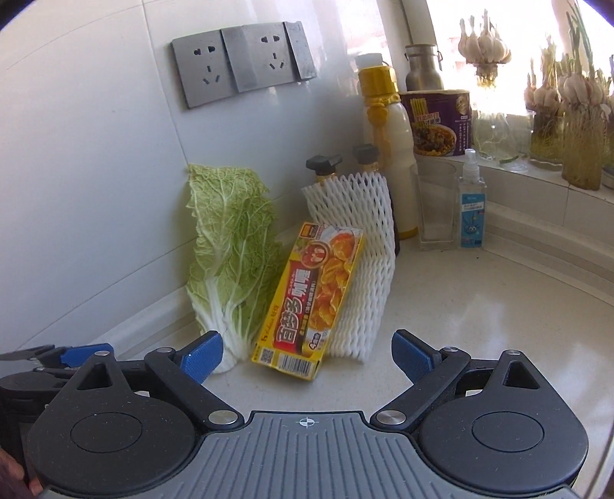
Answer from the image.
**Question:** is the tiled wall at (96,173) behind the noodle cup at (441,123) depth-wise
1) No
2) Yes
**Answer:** 1) No

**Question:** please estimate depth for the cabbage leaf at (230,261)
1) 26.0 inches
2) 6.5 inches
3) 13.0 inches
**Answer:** 3) 13.0 inches

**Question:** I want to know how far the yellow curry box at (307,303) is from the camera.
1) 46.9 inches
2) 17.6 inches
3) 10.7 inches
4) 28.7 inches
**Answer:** 3) 10.7 inches

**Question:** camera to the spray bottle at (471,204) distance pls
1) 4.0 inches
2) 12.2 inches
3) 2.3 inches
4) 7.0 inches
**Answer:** 2) 12.2 inches

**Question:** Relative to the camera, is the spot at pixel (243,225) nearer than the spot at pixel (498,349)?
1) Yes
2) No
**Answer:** 2) No

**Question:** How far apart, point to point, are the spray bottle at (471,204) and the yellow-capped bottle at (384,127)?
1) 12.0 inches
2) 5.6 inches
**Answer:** 2) 5.6 inches

